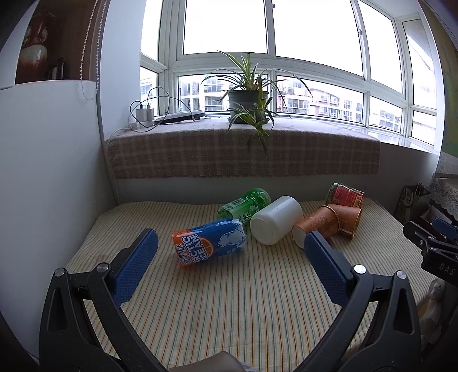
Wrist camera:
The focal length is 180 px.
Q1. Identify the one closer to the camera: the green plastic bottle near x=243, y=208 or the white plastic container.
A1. white plastic container

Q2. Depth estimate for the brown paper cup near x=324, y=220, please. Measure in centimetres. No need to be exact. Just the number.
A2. 30

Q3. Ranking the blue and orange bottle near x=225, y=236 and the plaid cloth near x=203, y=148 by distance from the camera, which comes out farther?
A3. plaid cloth

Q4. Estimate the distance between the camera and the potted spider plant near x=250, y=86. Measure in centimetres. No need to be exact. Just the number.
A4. 50

